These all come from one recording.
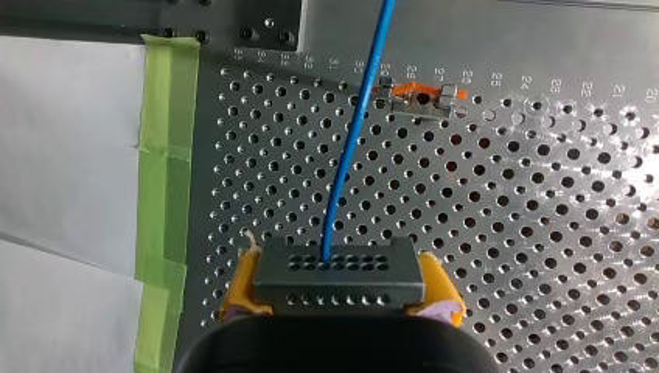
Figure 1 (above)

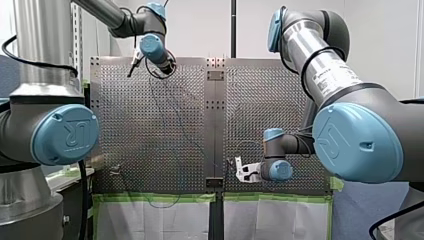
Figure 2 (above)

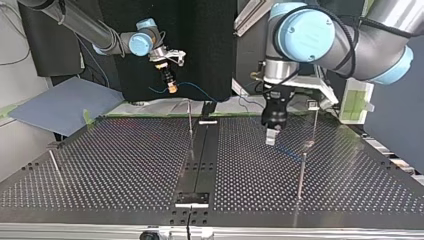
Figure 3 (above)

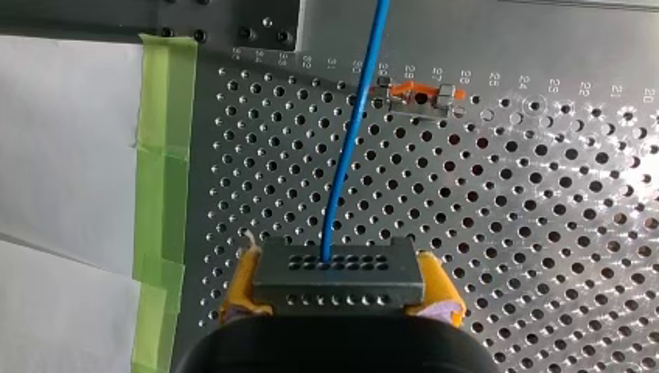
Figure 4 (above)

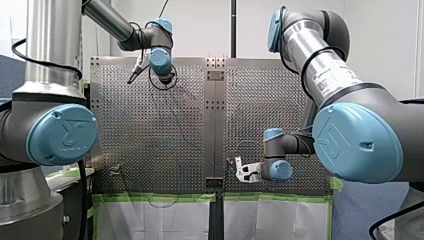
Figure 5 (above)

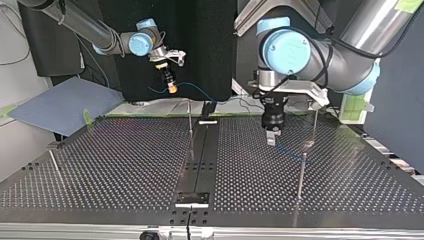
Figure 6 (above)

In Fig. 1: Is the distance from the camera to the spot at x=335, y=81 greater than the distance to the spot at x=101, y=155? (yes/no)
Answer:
No
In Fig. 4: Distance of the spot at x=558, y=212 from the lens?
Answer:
34.0 cm
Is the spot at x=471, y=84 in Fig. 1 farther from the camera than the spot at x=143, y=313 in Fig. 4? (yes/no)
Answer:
No
